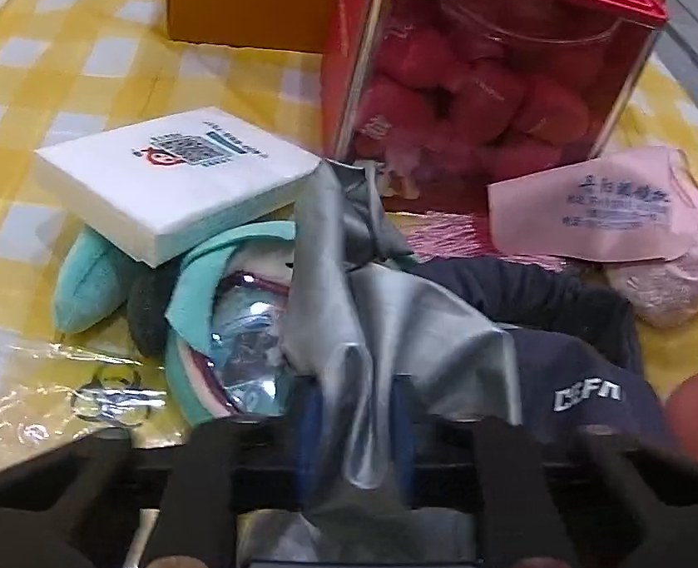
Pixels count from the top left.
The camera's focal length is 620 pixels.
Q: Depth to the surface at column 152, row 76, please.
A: 11.5 inches
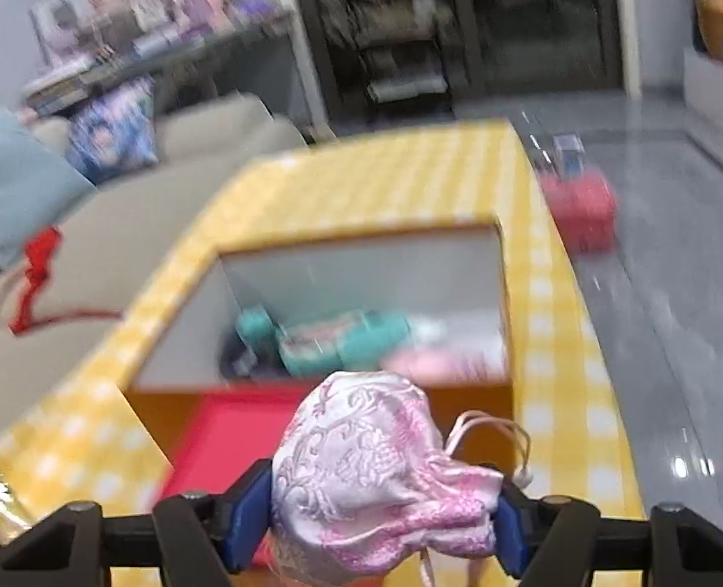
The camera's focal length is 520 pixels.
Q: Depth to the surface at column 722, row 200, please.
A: 52.7 inches
